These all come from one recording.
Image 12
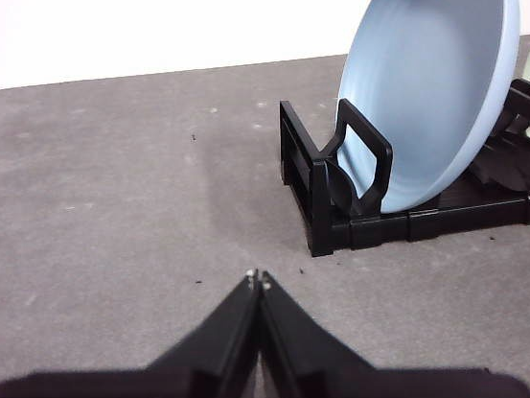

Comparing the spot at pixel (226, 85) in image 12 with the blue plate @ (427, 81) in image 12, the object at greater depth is the spot at pixel (226, 85) in image 12.
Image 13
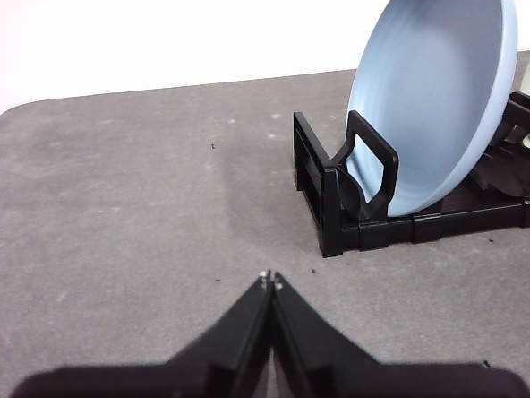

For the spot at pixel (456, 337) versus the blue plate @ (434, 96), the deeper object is the blue plate @ (434, 96).
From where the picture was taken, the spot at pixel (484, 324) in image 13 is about twenty-five centimetres away.
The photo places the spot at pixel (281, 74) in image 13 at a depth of seventy-six centimetres.
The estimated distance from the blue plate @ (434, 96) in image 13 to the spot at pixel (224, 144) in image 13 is twenty-seven centimetres.
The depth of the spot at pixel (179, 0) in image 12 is sixty-nine centimetres.
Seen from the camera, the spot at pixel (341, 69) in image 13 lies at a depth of seventy-six centimetres.
